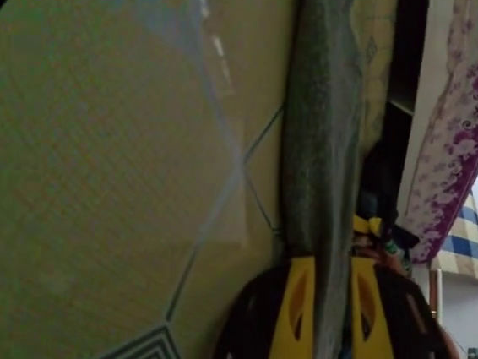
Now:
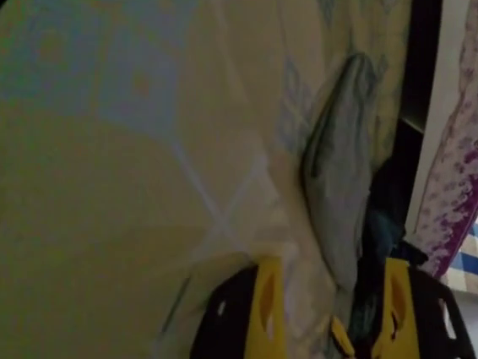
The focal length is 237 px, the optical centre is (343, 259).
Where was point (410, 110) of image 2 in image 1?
[399, 92]
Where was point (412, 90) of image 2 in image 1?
[400, 73]
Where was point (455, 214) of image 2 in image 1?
[445, 195]
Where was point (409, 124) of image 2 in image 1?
[397, 106]
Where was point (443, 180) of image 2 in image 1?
[433, 161]
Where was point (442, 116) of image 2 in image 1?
[431, 98]
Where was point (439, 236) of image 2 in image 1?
[430, 217]
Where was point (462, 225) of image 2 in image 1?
[452, 207]
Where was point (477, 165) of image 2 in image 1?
[466, 145]
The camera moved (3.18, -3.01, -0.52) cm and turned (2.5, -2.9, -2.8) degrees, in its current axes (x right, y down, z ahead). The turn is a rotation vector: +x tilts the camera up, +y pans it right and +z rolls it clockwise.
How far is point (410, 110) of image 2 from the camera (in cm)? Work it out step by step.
In image 1: (399, 92)
Lens distortion: too large to triangulate
Depth by eye ≈ 104.3 cm
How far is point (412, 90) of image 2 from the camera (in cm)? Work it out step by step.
In image 1: (400, 73)
Lens distortion: too large to triangulate
Depth by eye ≈ 95.1 cm
